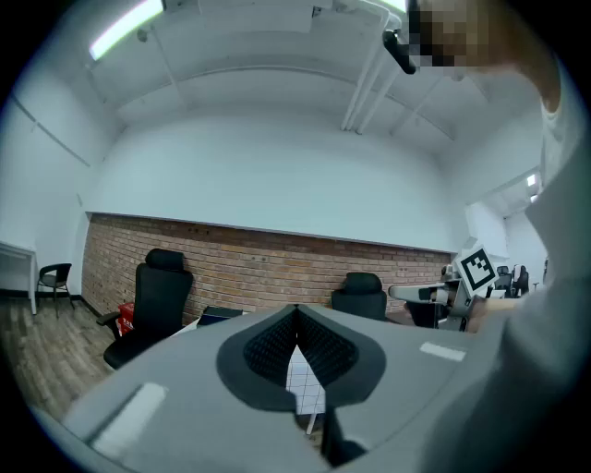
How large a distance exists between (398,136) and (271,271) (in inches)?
101.07

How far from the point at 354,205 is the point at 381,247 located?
20.57 inches

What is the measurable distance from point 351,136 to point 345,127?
0.430 feet

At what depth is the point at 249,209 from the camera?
1048mm

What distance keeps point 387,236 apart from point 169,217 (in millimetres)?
1935

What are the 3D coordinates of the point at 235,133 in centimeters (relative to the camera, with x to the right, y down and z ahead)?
(-63.1, -108.6, 120.9)

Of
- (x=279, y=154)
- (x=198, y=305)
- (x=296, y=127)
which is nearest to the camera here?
(x=198, y=305)

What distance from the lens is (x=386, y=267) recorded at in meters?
1.22

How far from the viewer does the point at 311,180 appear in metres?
1.17

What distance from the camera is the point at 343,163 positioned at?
1.25 metres

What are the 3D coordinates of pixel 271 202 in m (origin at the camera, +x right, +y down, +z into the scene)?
(-0.189, -0.266, 1.078)

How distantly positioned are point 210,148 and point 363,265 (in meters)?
1.88

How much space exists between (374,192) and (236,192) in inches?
49.81

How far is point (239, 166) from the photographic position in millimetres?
1122

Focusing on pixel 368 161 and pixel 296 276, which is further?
pixel 368 161

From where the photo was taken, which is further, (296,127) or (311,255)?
(296,127)

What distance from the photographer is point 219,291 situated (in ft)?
3.33

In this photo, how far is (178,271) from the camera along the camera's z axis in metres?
0.95

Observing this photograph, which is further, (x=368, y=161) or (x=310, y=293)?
(x=368, y=161)

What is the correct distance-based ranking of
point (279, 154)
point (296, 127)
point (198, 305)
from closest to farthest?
point (198, 305) → point (279, 154) → point (296, 127)

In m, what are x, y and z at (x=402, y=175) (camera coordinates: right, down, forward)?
(1.282, -0.735, 1.350)

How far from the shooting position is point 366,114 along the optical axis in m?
1.31

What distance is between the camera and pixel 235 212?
1.03 meters
